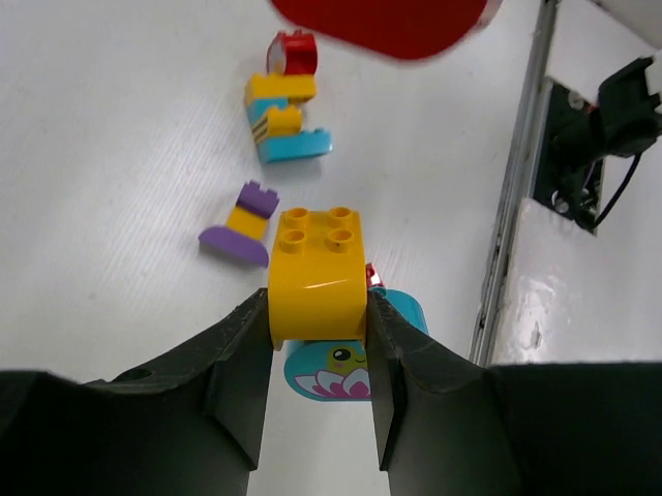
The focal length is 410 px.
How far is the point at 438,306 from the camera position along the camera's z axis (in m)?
0.443

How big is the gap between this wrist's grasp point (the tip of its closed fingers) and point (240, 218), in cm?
21.3

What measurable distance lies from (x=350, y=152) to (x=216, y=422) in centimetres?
39.2

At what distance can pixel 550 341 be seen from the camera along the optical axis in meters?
0.488

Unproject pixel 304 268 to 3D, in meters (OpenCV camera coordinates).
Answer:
(-0.010, 0.005, 0.135)

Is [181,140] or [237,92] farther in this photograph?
[237,92]

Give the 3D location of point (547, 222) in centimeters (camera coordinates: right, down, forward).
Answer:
(27.7, -4.0, 52.1)

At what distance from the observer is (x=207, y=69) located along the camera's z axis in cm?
39.8

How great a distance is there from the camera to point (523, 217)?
1.667ft

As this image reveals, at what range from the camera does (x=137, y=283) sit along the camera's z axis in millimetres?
340

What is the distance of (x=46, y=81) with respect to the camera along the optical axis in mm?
343

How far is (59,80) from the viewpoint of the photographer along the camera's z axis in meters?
0.347

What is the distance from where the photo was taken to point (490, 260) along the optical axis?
0.481m

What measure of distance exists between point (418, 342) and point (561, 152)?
55.0cm

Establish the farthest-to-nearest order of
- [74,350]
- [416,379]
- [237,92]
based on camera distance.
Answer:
[237,92], [74,350], [416,379]

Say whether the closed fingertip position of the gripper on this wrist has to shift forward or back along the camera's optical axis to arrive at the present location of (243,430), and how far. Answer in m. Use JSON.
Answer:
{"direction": "back", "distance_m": 0.054}

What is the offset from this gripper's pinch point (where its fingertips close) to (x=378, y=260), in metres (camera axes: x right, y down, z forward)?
(0.052, -0.009, 0.277)

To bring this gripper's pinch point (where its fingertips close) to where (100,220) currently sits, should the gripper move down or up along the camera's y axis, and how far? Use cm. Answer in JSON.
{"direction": "up", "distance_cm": 4.4}

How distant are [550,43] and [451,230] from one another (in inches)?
14.27

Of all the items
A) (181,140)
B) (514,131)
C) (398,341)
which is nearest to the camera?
(398,341)

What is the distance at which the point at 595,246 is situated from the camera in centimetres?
54.9

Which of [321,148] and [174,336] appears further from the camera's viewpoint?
[321,148]

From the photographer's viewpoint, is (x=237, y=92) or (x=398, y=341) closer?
(x=398, y=341)

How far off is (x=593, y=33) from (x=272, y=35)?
53.2 cm

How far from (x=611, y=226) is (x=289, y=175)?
469 mm

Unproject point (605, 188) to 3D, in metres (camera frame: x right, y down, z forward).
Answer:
(0.392, -0.094, 0.578)

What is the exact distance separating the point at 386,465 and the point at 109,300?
31.3 centimetres
